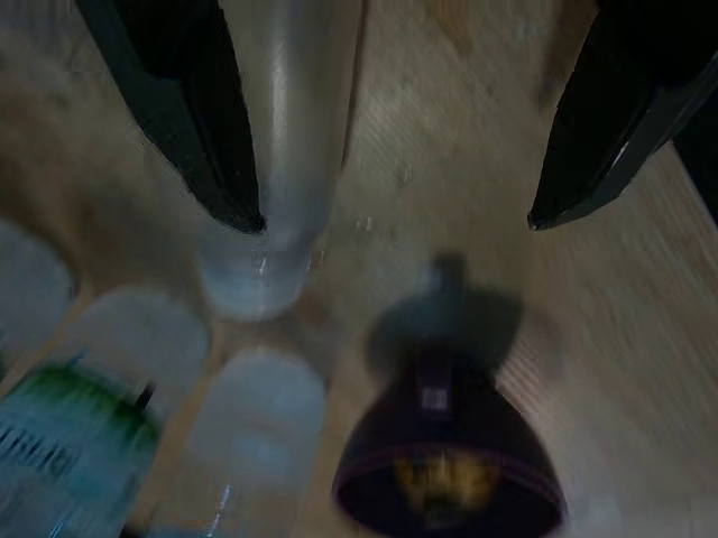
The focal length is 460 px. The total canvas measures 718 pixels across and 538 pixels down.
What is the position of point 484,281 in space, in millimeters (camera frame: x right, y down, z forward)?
(57, 7, 208)

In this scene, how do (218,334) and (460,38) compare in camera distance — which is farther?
(218,334)

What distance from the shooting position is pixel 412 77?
0.157 meters

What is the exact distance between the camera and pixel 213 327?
25.1 cm

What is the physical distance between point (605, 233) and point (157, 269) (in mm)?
205

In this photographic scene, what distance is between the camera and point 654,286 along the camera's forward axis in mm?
192

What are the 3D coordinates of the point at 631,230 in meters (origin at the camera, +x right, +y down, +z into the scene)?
(0.109, -0.014, 0.181)

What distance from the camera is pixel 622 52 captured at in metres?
0.070

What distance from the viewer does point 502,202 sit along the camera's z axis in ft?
0.600

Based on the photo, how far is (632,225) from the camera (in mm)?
180

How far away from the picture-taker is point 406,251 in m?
0.204

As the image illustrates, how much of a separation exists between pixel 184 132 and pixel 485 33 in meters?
0.113

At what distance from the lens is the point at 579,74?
8.5 centimetres

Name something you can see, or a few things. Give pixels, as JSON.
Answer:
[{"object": "toppled clear bottle", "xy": [281, 168]}]

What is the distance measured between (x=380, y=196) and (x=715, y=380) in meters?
0.182

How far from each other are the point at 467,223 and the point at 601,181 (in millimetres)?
112

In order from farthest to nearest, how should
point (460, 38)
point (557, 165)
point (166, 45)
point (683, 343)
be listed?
point (683, 343) → point (460, 38) → point (557, 165) → point (166, 45)

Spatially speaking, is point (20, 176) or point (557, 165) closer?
point (557, 165)
